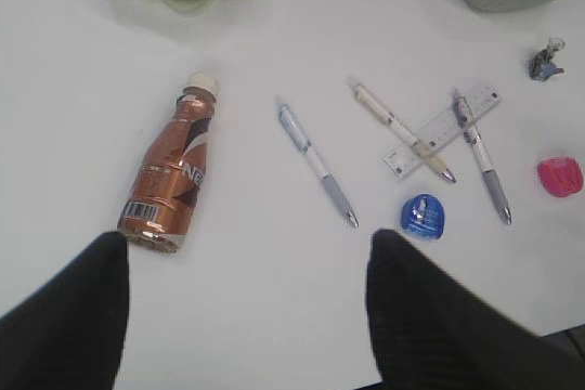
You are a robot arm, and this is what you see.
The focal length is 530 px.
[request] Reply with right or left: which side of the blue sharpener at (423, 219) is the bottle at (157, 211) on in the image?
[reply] Left
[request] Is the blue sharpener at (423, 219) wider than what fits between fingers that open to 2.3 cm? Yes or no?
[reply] Yes
